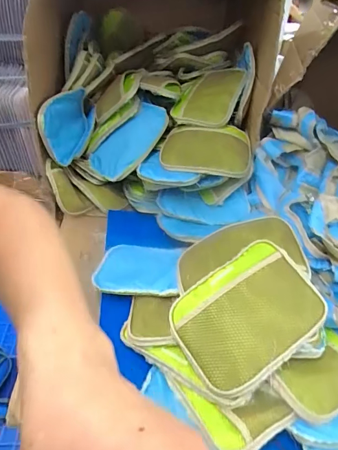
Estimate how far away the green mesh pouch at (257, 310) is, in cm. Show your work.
Opposite edges: (190, 364), (306, 276)
Real size ≈ 19.0 cm
Size in the image = √((306 − 190)² + (364 − 276)²) = 146 px
Focal length ≈ 370 px
Distance = focal length × real size / size in the image = 370 × 19.0 / 146 = 48.2 cm
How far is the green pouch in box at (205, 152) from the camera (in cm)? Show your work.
Opposite edges: (159, 153), (252, 153)
Real size ≈ 19.5 cm
Size in the image = 252 − 159 = 93 px
Distance = focal length × real size / size in the image = 370 × 19.5 / 93 = 77.6 cm
